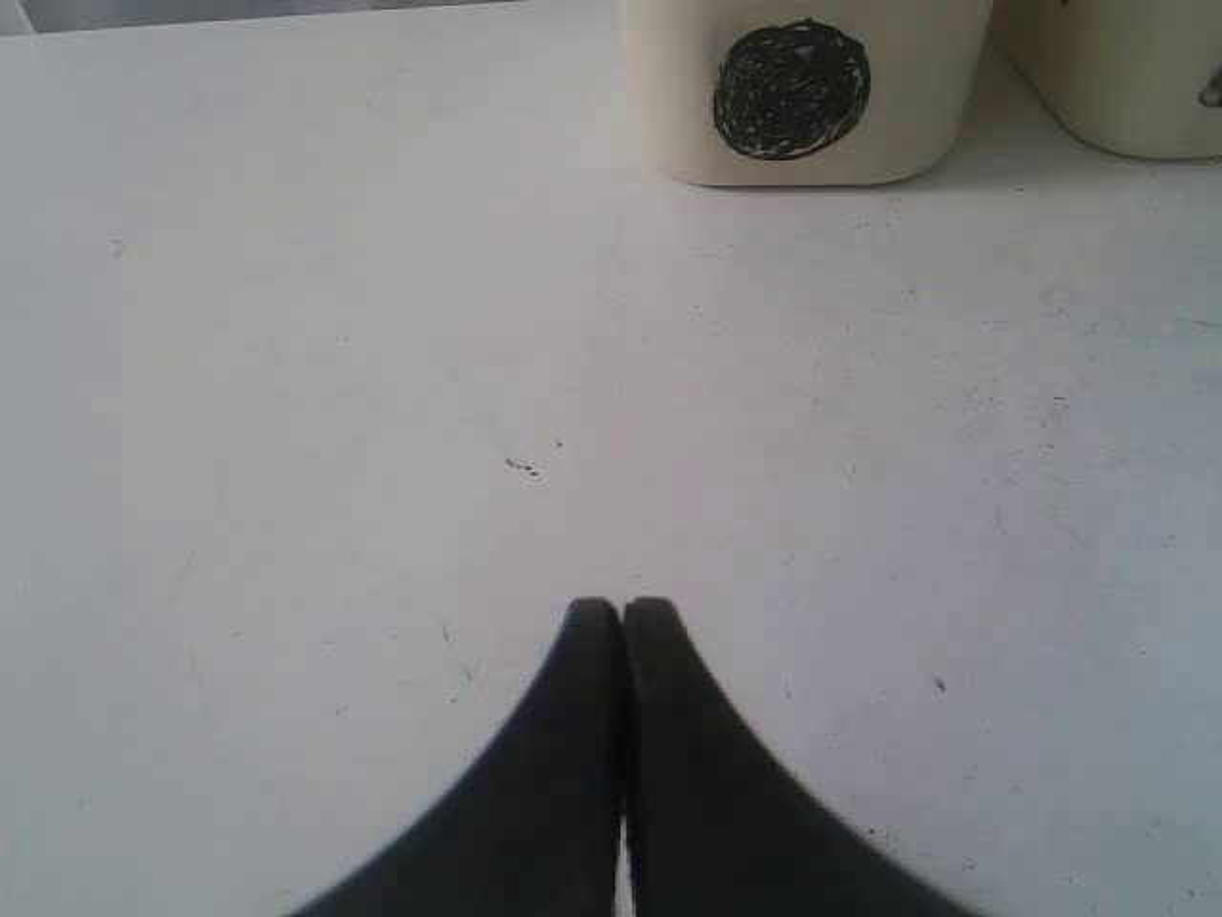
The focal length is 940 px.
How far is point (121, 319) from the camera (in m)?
0.41
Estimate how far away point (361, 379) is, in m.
0.37
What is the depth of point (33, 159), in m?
0.54
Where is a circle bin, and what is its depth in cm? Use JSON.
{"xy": [757, 90], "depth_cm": 41.4}
